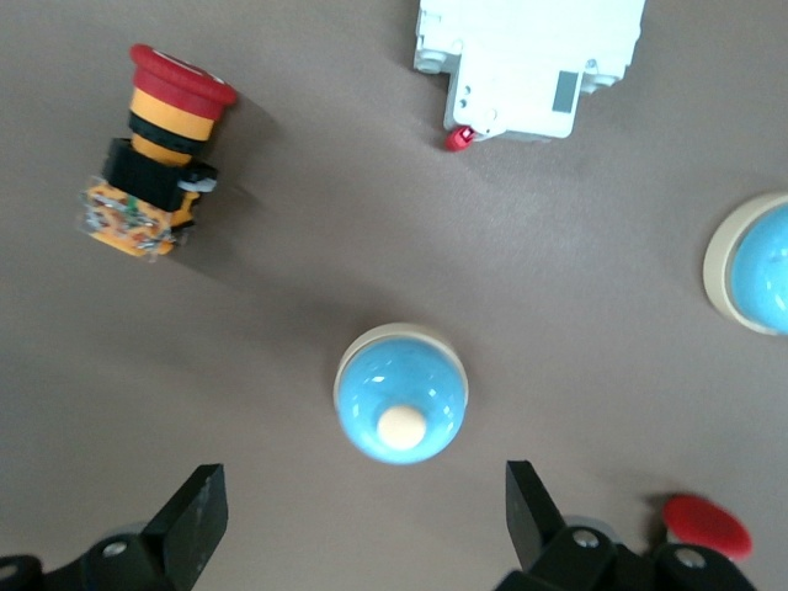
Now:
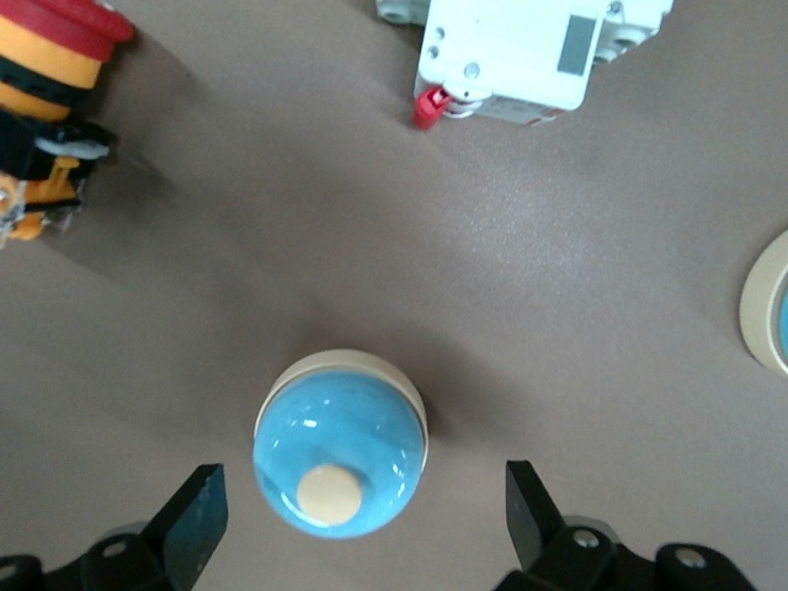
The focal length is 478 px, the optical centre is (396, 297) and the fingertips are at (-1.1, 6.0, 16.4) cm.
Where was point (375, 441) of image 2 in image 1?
[429, 388]
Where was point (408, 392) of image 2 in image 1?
[450, 351]
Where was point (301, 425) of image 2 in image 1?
[372, 380]
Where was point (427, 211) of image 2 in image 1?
[458, 212]
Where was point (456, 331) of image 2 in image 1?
[484, 304]
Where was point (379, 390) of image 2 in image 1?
[429, 351]
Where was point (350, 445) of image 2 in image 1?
[412, 391]
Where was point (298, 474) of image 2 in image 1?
[376, 415]
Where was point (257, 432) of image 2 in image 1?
[338, 390]
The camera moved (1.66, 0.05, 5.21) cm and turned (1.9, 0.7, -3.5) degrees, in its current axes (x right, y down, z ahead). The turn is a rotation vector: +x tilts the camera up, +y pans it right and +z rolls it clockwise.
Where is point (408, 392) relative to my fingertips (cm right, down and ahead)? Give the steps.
Same point in image 1: (450, 351)
Lens distortion: small
With the camera's turn undone = (450, 351) rotated by (-1.9, -0.7, 3.5) degrees = (440, 370)
Disparity in x = 440 - 408 = 32 px
Pixels from centre = 440 - 396 = 44 px
Depth = (focal length * move right - pixels from centre * move ahead) / disparity = (478 * 1.66 - 44 * 5.21) / 32 = (793.48 - 229.24) / 32 = 564.24 / 32 = 17.6 cm
Right of the camera = (x - centre x) * depth / focal length = (408 - 396) * 17.6 / 478 = 0.4 cm
Down from the camera = (y - centre y) * depth / focal length = (392 - 297) * 17.6 / 478 = 3.5 cm
Offset = (right, down, depth) - fingertips = (0.4, 3.5, 17.6) - (-1.1, 6.0, 16.4) = (1.5, -2.5, 1.2) cm
Between the fingers? no
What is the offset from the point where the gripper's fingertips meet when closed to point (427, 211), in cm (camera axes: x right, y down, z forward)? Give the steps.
Same point in image 1: (458, 212)
Lens distortion: small
With the camera's turn undone = (458, 212) rotated by (-1.9, -0.7, 3.5) degrees = (456, 232)
Disparity in x = 456 - 427 = 29 px
Pixels from centre = 456 - 396 = 60 px
Depth = (focal length * move right - pixels from centre * move ahead) / disparity = (478 * 1.66 - 60 * 5.21) / 29 = (793.48 - 312.6) / 29 = 480.88 / 29 = 16.6 cm
Right of the camera = (x - centre x) * depth / focal length = (427 - 396) * 16.6 / 478 = 1.1 cm
Down from the camera = (y - centre y) * depth / focal length = (211 - 297) * 16.6 / 478 = -3.0 cm
Offset = (right, down, depth) - fingertips = (1.1, -3.0, 16.6) - (-1.1, 6.0, 16.4) = (2.2, -9.0, 0.2) cm
Between the fingers? no
